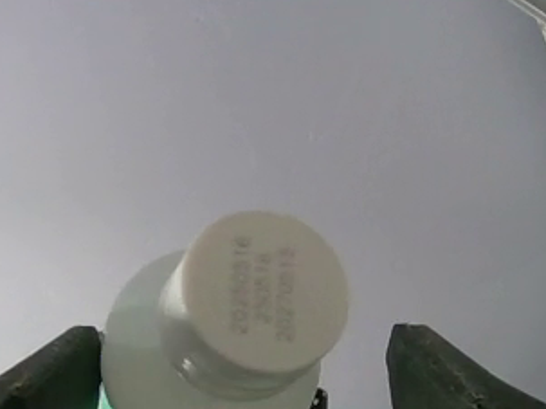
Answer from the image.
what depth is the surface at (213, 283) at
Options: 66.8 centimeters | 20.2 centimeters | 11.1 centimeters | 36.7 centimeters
11.1 centimeters
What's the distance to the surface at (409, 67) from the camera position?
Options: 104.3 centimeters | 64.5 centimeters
64.5 centimeters
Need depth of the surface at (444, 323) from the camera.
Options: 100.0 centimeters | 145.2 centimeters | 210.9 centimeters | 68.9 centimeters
68.9 centimeters
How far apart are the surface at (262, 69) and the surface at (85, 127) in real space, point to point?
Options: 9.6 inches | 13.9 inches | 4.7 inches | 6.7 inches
6.7 inches
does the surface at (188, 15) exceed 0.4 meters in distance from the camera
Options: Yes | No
Yes
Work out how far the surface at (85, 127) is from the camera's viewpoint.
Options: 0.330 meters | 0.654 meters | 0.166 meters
0.654 meters
